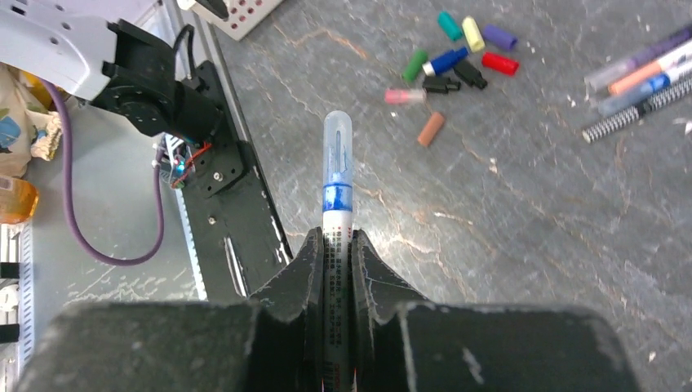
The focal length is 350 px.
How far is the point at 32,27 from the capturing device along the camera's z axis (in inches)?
10.82

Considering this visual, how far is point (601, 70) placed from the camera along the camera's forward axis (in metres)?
0.272

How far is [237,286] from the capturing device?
1.258ft

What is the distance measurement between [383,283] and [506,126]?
0.261 metres

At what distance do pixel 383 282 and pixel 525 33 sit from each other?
0.314 metres

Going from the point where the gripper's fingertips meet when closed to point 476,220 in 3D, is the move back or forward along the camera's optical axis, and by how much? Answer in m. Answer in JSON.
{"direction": "forward", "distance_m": 0.144}

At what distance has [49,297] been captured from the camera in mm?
542

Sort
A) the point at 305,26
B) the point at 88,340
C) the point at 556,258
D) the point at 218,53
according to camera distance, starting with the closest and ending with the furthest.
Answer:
the point at 88,340 < the point at 556,258 < the point at 305,26 < the point at 218,53

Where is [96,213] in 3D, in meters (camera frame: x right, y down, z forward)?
(-0.381, 0.025, 0.538)

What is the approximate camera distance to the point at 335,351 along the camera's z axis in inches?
4.35

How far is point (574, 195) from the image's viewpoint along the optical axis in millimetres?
266

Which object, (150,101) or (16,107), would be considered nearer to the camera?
(150,101)

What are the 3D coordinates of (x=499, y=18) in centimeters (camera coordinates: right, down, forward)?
(14.4, -16.6, 32.4)

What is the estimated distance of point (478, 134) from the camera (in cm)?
30.9

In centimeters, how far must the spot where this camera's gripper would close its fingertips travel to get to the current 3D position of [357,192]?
20.1

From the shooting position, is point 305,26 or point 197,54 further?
point 197,54

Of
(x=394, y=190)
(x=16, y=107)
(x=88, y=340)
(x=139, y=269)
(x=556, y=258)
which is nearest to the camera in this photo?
(x=88, y=340)

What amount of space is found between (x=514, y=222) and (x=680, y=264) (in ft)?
0.335

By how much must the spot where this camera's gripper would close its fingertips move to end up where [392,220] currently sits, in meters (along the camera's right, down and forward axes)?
(0.046, 0.005, 0.177)

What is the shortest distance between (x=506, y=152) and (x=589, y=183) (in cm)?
6.4

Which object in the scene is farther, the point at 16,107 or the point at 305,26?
the point at 16,107

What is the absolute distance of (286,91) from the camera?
1.384 ft

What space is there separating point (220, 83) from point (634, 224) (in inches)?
18.53

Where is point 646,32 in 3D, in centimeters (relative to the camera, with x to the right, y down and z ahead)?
(23.2, -12.7, 26.9)

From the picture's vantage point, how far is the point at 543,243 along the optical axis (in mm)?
268

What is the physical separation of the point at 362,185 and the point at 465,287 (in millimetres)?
132

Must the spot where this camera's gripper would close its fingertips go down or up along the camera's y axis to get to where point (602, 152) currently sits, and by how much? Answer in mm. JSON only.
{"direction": "up", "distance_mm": 51}
